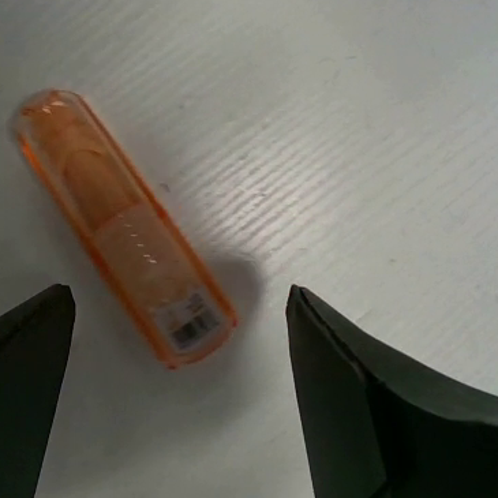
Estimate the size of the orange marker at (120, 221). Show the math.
Real span: about 8.5 cm
Opposite edges: (36, 97), (209, 352)
Span in pixels = sqrt((209 - 36)^2 + (352 - 97)^2) = 308 px
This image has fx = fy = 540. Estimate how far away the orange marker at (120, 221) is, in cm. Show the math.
Distance = focal length * real span / span in pixels = 540 * 8.5 / 308 = 14.9 cm
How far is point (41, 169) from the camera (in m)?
0.146
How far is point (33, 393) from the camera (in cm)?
11.6
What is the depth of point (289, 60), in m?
0.158
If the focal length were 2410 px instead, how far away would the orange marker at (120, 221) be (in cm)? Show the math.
Distance = focal length * real span / span in pixels = 2410 * 8.5 / 308 = 66.5 cm
